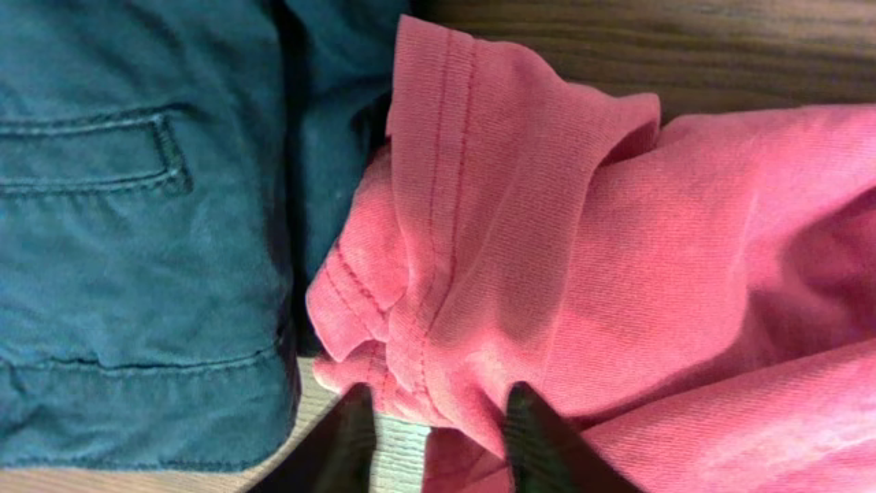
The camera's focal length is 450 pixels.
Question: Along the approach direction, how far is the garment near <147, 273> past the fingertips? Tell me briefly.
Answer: The garment near <147, 273>: 0.017 m.

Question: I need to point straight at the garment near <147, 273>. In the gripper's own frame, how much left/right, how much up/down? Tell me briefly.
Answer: Shift 0.066 m left and 0.023 m up.

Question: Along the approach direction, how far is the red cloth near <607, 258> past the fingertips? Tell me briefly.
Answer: The red cloth near <607, 258>: 0.018 m.

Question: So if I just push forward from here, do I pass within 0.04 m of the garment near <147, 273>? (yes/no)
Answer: No

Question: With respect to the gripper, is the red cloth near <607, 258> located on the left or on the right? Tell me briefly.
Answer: Right, as far as I can tell.

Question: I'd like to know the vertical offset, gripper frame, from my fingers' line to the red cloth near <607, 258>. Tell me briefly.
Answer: 0.026 m up in the tool frame.

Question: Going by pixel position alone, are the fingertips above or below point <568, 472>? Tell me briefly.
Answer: The fingertips appear above point <568, 472> in the photo.

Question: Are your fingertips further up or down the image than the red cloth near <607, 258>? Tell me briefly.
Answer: In the image, the fingertips appear further down.

